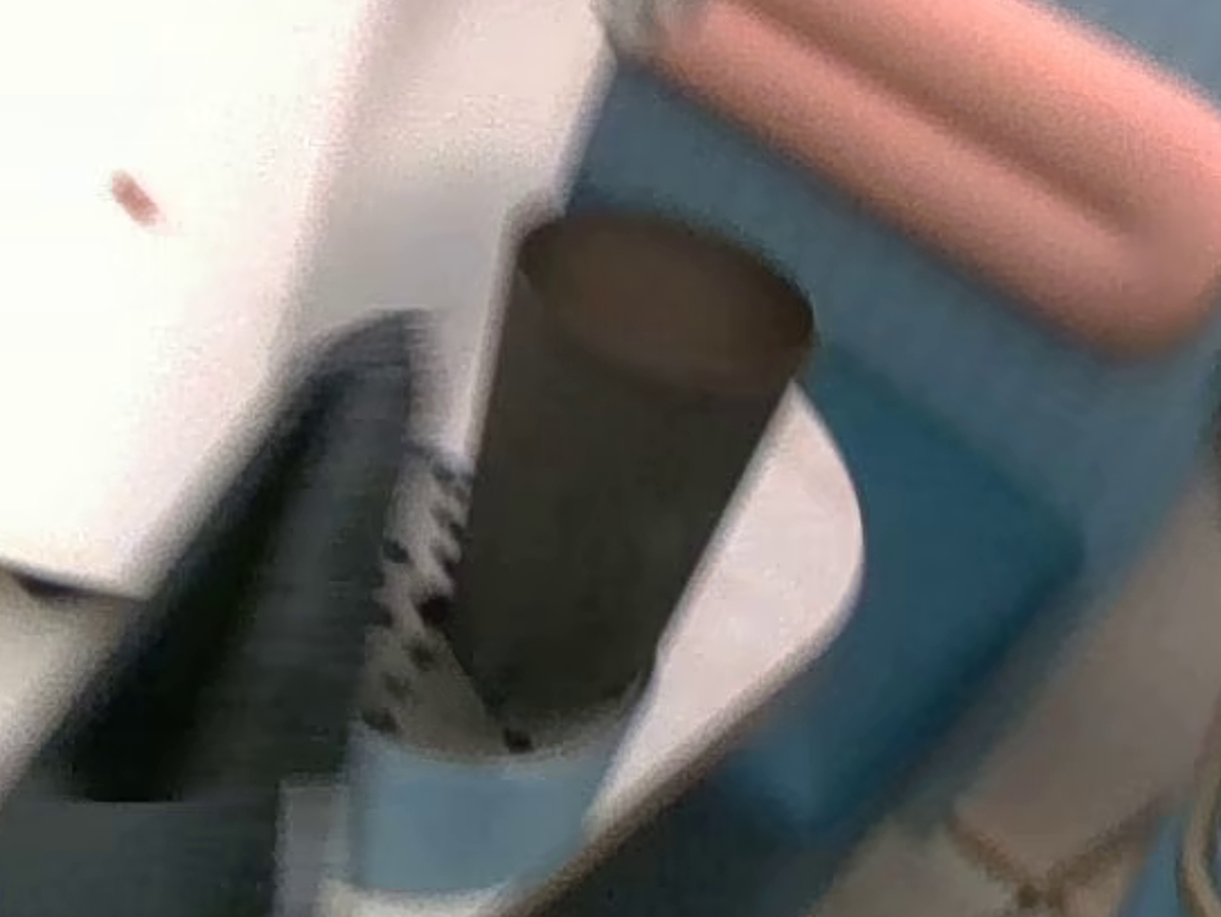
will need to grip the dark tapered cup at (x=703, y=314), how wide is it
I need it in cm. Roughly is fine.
6 cm
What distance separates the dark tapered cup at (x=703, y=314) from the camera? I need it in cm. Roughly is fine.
39 cm
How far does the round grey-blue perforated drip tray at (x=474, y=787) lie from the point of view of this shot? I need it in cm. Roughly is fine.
37 cm
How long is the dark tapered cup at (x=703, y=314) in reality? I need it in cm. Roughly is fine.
13 cm
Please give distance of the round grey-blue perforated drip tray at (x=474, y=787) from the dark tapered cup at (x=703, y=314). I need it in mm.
134 mm
